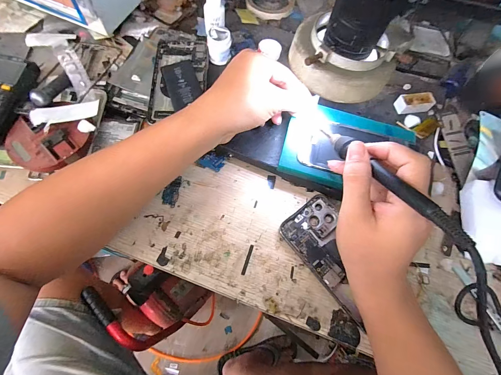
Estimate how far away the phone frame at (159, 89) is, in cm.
37.0
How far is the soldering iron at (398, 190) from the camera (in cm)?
23.2
